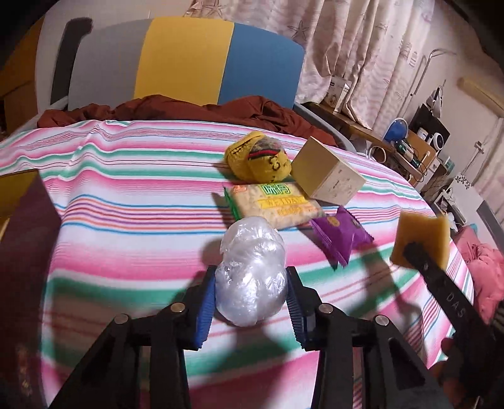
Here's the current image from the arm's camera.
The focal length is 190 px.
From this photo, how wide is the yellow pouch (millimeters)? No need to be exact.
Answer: 59mm.
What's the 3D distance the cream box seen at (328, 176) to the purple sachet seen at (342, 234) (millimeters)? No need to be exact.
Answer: 62mm.
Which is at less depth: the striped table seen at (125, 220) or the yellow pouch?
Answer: The striped table.
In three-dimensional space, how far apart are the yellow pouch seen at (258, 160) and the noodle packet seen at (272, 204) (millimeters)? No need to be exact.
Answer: 45mm.
